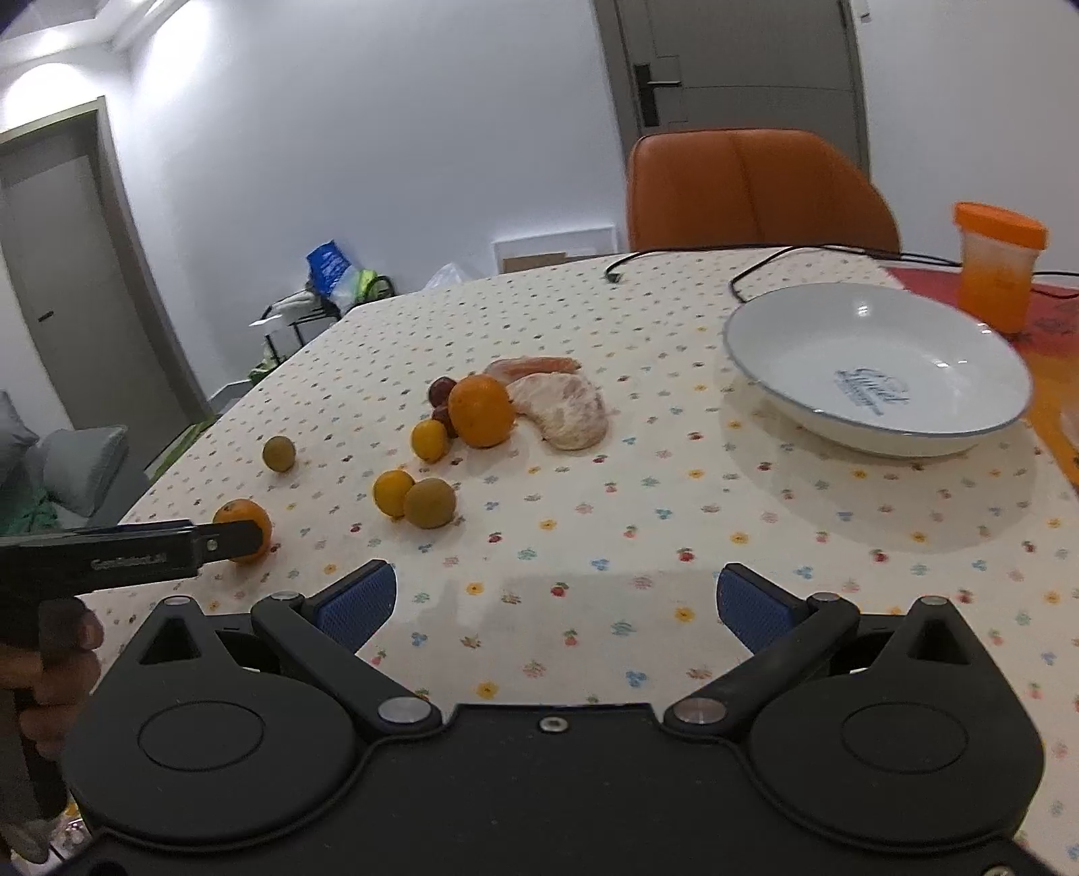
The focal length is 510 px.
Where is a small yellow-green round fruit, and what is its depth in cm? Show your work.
Location: (432, 500)
Opposite edges: (430, 478), (430, 528)
Apparent size = 528 - 478 = 50 px
Actual size ≈ 2.6 cm
Depth = focal length · actual size / apparent size = 510 · 2.6 / 50 = 26.5 cm
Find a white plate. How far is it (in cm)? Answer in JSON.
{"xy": [878, 369], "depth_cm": 29.5}
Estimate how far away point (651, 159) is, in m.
0.640
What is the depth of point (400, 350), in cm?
49.3
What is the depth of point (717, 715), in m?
0.056
